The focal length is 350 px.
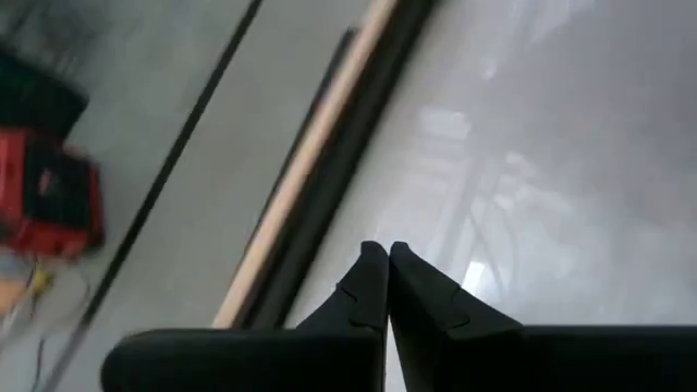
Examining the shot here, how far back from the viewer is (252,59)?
1461mm

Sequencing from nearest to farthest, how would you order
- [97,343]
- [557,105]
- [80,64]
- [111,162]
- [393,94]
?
1. [557,105]
2. [393,94]
3. [97,343]
4. [111,162]
5. [80,64]

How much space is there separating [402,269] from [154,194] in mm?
1564

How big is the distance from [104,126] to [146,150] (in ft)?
1.255

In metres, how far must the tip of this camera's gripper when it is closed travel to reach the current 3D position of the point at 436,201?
0.081

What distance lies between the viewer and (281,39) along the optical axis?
4.694 ft

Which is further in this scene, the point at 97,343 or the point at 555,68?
the point at 97,343

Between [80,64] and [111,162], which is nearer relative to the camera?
[111,162]

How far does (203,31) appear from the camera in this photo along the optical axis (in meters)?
1.641

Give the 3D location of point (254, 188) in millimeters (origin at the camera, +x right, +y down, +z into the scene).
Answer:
(-345, -38, 1247)

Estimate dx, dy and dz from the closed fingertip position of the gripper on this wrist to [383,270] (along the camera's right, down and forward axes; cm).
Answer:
(-0.3, -0.2, -2.6)

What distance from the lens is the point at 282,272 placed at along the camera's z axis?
182mm

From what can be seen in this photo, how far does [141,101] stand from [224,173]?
71.2 cm

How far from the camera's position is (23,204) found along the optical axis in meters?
1.304

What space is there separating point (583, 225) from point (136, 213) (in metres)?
1.596

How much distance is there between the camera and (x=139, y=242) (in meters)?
1.364

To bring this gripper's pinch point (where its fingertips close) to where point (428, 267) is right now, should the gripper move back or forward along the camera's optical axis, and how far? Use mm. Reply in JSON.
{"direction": "back", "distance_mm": 25}

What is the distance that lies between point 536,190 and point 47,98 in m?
2.474

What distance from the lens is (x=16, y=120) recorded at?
5.746 ft

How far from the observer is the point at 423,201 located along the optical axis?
184 millimetres

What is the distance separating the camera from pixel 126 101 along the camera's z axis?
66.51 inches

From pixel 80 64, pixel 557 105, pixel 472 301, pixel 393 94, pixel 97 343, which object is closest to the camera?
pixel 472 301

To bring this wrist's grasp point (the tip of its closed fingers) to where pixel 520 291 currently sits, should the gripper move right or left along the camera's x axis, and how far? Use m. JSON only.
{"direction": "right", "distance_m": 0.064}

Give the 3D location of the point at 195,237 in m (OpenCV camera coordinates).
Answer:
(-0.565, 0.138, 1.270)

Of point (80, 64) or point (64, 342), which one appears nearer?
point (64, 342)

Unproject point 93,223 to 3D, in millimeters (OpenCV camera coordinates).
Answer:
(-1106, 102, 1493)

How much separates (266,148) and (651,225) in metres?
1.235
